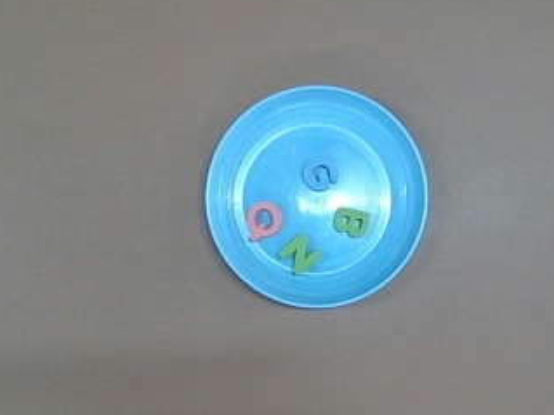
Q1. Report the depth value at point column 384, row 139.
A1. 62 cm

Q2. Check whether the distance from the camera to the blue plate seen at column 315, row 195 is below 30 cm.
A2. No

